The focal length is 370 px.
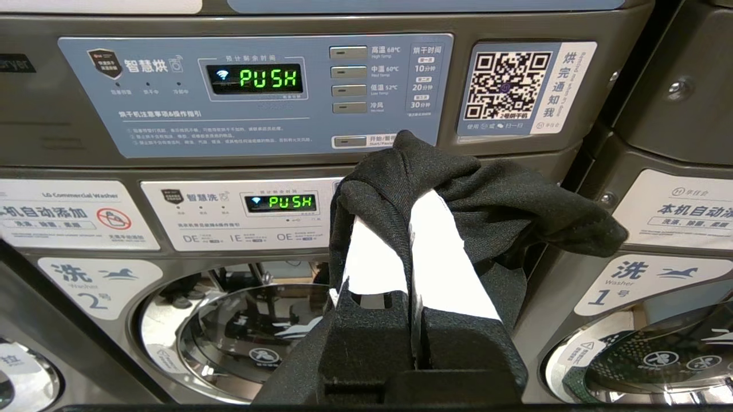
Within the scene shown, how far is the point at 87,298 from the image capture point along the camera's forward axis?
1.614 ft

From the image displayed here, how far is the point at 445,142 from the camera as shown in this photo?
1.112ft

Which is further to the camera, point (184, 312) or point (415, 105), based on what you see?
point (184, 312)

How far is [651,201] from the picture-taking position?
1.282 feet

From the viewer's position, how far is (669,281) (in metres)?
0.481

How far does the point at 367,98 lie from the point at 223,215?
0.195 m

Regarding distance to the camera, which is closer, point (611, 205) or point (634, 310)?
point (611, 205)

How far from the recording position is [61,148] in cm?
31.7

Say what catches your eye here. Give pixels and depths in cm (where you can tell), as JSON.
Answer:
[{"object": "dryer control panel", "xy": [252, 91], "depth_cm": 28.7}, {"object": "washer door", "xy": [252, 331], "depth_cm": 59.5}, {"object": "black garment", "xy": [476, 199]}]

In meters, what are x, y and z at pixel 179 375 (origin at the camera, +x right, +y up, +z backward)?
(-0.345, -0.309, -0.675)

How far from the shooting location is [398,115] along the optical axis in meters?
0.311

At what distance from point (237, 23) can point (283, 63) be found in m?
0.039

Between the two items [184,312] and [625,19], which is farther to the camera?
[184,312]

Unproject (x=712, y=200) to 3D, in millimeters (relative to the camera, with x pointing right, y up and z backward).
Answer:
(355, 6, -380)

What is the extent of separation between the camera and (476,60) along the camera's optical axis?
11.31 inches

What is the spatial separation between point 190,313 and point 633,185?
0.582 meters

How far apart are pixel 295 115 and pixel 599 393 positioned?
847 millimetres

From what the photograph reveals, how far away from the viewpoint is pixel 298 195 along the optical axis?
371mm
